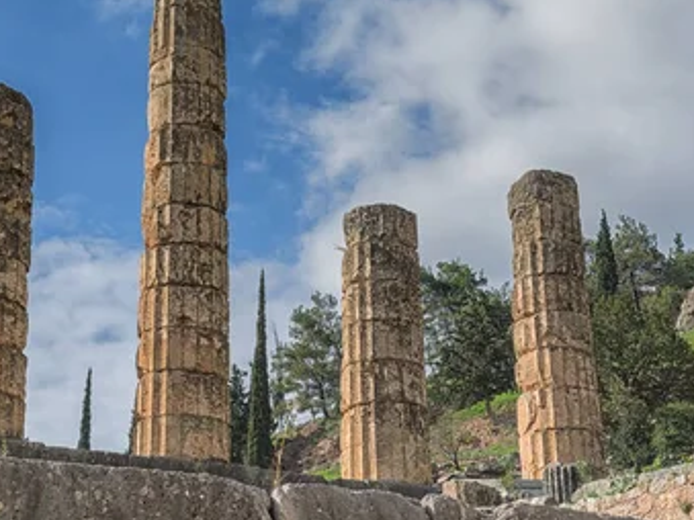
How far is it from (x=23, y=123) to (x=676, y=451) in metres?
18.2

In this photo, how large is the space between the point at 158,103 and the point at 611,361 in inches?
898

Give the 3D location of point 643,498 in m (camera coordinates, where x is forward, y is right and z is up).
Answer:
(15.48, 3.32, -2.67)

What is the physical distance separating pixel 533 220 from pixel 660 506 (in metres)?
7.14

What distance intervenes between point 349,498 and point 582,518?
4.41 feet

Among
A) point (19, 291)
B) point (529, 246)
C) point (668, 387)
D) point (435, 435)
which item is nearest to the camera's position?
point (19, 291)

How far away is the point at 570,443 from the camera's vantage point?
66.4ft

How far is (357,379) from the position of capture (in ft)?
63.5

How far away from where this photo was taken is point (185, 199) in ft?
60.8

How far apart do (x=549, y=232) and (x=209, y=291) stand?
5.97 meters

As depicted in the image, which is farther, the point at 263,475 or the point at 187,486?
the point at 263,475

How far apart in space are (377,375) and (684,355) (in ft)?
72.2

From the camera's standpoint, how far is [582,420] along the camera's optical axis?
20.5 meters

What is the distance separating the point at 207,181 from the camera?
739 inches

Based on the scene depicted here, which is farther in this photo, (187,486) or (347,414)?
(347,414)

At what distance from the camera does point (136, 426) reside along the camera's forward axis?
1794 cm

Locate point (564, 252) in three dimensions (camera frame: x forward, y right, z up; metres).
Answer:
(21.32, 3.37, 0.11)

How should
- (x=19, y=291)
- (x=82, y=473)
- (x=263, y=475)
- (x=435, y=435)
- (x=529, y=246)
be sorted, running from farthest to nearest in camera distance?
(x=435, y=435)
(x=529, y=246)
(x=19, y=291)
(x=263, y=475)
(x=82, y=473)

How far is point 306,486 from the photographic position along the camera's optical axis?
19.5ft

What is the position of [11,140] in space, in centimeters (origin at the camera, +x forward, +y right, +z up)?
(1786, -448, 160)

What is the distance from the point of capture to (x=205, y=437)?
57.8ft

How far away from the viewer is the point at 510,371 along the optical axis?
2001 inches

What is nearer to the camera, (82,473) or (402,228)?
(82,473)
